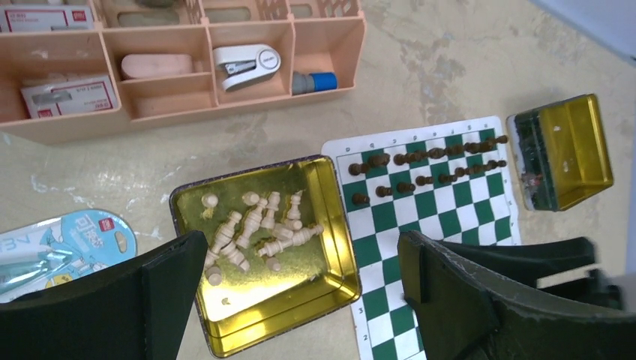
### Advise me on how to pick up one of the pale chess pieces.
Grip a single piece gently around its body and lift it straight up so that the neighbouring pieces aren't disturbed.

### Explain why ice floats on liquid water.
Ice floats because water expands as it freezes, making ice less dense than liquid water.

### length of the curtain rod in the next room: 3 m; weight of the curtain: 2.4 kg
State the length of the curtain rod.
The curtain rod is 3 m long.

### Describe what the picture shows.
A gripper is held over a speckled surface with a chessboard, dark and pale chess pieces, two gold-coloured metal trays, a peach organiser and a blue packet.

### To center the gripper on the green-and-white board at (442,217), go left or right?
right

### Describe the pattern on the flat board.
It has a checkered pattern of alternating green and white squares.

